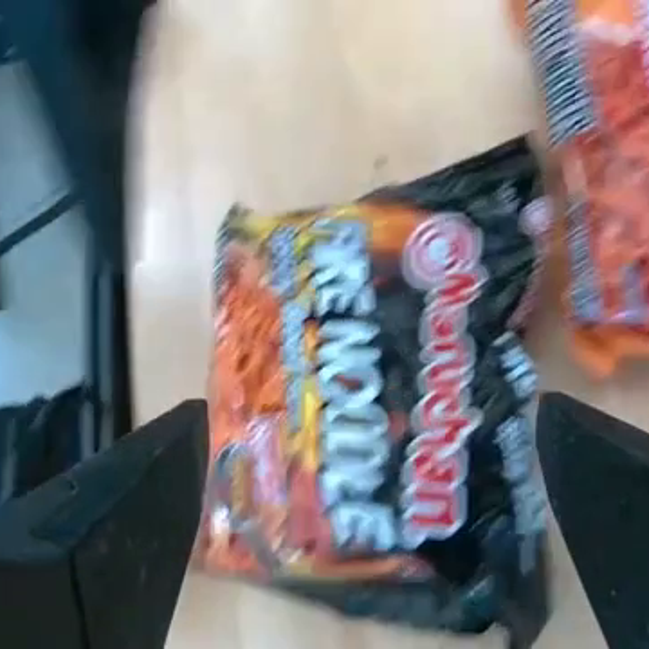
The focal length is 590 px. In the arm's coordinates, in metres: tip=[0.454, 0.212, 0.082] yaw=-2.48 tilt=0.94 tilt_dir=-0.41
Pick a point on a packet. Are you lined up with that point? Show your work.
Packet: pixel (379, 388)
Going straight down, the gripper lands at: (463, 469)
Gap right in the image ~ -0.020 m
Gap up in the image ~ 0.023 m
Image right, in the arm's axes = (cos(yaw), sin(yaw)) = (cos(-2.48), sin(-2.48)) = (-0.789, -0.614)
Image up, in the arm's axes = (-sin(yaw), cos(yaw)) = (0.614, -0.789)
Move = gap right * image right + gap up * image up = -0.020 * (-0.789, -0.614) + 0.023 * (0.614, -0.789) = (0.030, -0.006) m
Target = tip + move = (0.454, 0.212) + (0.030, -0.006) = (0.484, 0.206) m
Length of the move = sqrt(0.030**2 + (-0.006)**2) = 0.031 m
Lined up (within 0.02 m)? 0.031 >= 0.02, so no
